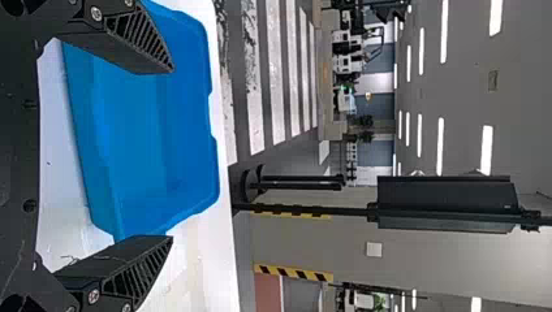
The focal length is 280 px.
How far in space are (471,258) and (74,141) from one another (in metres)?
2.73

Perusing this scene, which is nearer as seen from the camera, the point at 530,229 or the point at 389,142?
the point at 530,229

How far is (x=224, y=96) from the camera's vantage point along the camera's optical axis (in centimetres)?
229.6

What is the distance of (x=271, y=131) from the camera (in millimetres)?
3459

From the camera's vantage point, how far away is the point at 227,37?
2343 mm

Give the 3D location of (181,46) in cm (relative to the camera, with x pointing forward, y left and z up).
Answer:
(49.1, 16.6, 19.1)

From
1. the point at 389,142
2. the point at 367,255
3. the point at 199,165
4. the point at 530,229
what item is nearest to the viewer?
the point at 199,165

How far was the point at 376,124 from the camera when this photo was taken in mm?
10842

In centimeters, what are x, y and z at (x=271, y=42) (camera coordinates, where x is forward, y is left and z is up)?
(344.1, 5.9, 138.3)

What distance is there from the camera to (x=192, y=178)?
0.53 metres

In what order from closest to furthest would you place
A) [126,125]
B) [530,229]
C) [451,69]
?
[126,125]
[530,229]
[451,69]

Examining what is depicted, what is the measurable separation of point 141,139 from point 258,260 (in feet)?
8.59

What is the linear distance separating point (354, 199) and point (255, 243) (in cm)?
107.0

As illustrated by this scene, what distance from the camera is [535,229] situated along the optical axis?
143.5 cm

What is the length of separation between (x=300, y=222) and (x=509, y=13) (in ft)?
11.30

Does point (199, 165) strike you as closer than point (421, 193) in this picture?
Yes

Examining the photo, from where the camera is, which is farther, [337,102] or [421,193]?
[337,102]

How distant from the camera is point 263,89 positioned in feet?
10.46

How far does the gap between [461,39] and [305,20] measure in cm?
272.1

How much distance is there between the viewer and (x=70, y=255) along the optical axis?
0.34 m

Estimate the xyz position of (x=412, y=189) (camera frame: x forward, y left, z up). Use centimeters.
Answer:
(167.1, -80.8, -20.4)

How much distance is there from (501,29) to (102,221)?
14.978ft

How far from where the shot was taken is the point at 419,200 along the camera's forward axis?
1.63m
